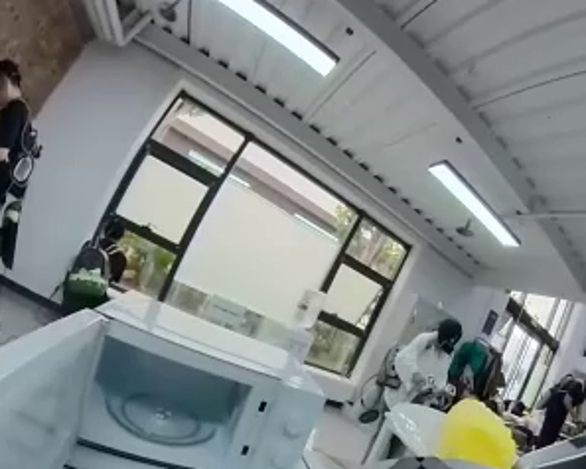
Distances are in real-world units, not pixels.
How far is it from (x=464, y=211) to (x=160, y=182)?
341.3 centimetres

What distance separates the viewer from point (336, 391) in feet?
11.620

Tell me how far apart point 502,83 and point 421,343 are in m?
1.852

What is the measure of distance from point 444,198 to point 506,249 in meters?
1.142

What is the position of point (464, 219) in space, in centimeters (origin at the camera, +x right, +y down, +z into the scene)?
(202.0, -26.6, 326.6)

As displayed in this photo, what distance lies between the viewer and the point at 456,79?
5.793 ft

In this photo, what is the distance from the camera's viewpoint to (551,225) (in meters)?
2.097

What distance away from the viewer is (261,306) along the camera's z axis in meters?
3.770

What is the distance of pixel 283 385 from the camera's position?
0.540 meters

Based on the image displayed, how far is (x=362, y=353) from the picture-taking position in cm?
394.6

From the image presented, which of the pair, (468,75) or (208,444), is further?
(468,75)

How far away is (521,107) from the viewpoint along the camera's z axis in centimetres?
155.7

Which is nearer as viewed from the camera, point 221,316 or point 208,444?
point 208,444

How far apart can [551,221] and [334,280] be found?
2.740 metres

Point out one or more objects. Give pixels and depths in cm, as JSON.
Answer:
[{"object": "corn", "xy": [480, 438], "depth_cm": 15.8}, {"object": "microwave", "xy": [182, 399], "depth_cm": 70.1}]

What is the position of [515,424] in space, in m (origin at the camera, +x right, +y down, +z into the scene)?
(3.417, 3.037, 3.202)

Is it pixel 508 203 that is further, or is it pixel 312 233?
pixel 312 233

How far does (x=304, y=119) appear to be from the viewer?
11.428 ft
